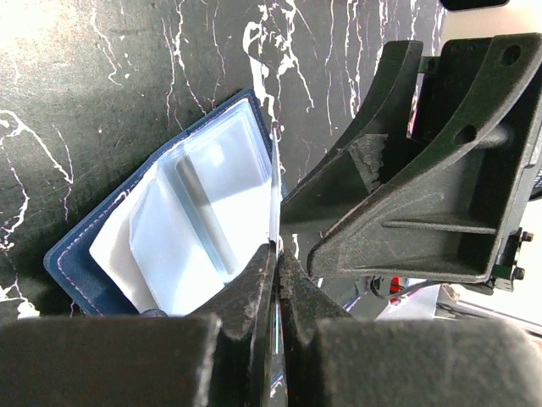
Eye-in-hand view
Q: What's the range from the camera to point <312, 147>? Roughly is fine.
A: 31cm
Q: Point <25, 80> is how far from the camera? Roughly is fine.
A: 14cm
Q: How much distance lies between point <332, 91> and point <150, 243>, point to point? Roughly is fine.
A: 21cm
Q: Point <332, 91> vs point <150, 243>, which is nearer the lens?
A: Point <150, 243>
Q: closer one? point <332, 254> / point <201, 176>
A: Point <332, 254>
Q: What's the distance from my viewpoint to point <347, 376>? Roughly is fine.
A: 3cm
